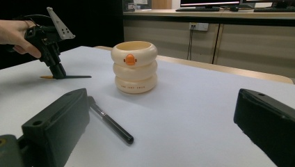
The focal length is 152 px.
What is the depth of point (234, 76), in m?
0.404
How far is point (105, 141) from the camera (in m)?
0.229
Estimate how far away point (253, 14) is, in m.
0.956
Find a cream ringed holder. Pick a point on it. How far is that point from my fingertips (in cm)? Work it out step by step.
Where the fingertips would meet: pixel (159, 91), depth ~ 11.2 cm
Cream ringed holder: pixel (133, 65), depth ~ 29.8 cm
Forward = object depth - fingertip depth = 29.8 - 11.2 = 18.6 cm
Right of the fingertips ~ -3.7 cm
Down from the fingertips ~ -4.2 cm
Distance = sqrt(forward**2 + right**2 + down**2) = sqrt(18.6**2 + (-3.7)**2 + (-4.2)**2) = 19.4 cm
